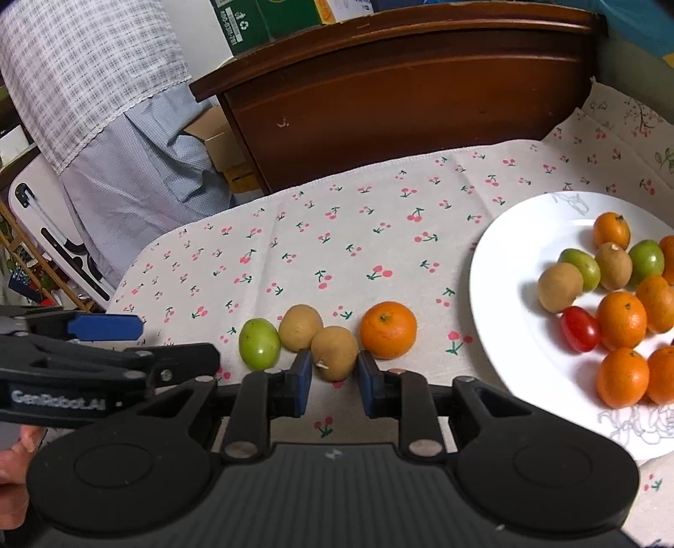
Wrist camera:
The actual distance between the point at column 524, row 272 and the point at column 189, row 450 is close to 19.8 cm.
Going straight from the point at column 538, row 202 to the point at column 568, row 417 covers 16.6 cm.
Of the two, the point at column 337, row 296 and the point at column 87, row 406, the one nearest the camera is the point at column 87, row 406.
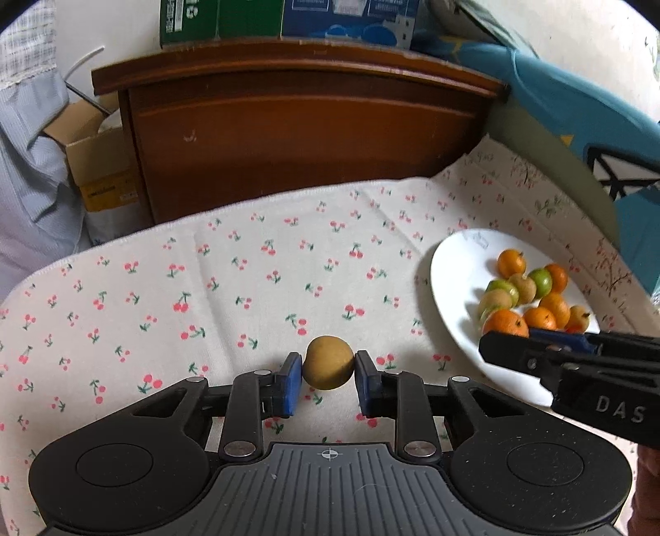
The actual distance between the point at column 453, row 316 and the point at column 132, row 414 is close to 21.8 cm.
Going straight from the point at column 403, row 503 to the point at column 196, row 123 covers 33.2 cm.
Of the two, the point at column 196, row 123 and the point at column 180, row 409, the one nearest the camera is the point at column 180, row 409.
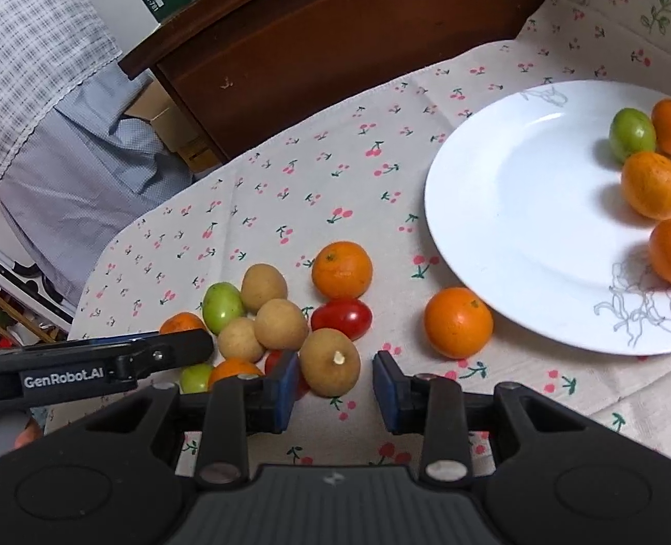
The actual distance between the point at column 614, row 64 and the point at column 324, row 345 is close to 29.1 cm.
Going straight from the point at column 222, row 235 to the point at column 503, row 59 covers 29.1 cm.
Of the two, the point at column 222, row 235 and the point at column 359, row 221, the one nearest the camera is the point at column 359, row 221.
